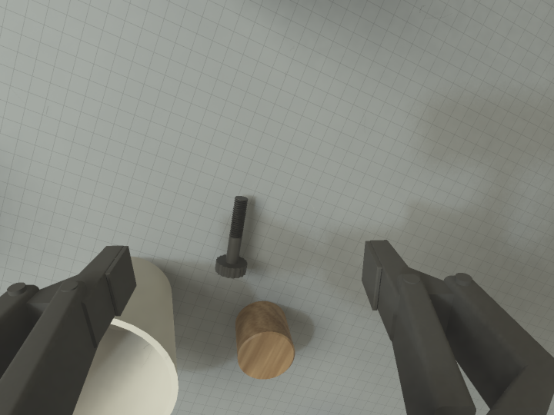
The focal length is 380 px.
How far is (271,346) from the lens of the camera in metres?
0.225

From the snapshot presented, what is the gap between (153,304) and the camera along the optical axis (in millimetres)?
188

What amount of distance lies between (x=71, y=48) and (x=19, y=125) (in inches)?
1.94

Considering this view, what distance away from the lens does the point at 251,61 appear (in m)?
0.205

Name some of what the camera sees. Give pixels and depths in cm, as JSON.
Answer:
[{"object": "cylinder", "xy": [263, 340], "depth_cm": 22.3}, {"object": "cup", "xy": [131, 359], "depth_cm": 22.3}, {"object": "bolt", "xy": [232, 260], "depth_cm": 22.7}]

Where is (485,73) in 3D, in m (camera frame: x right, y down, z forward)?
(0.125, -0.080, 0.226)

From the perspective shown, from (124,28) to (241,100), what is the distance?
6.9cm

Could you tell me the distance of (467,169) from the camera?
0.804 feet

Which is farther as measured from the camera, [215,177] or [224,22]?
[215,177]

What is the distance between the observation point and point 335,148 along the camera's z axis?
0.747 ft

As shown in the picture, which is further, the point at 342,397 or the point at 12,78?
the point at 342,397

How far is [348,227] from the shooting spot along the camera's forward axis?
0.246m

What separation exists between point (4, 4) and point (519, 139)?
0.299 meters

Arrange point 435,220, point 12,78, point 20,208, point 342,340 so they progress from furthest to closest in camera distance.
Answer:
point 342,340 > point 435,220 > point 20,208 > point 12,78

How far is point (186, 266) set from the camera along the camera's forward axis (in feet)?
0.782

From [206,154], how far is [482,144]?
17.3 cm

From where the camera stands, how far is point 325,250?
0.817ft

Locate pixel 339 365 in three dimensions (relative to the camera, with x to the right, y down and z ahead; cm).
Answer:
(4.7, 11.8, 28.2)
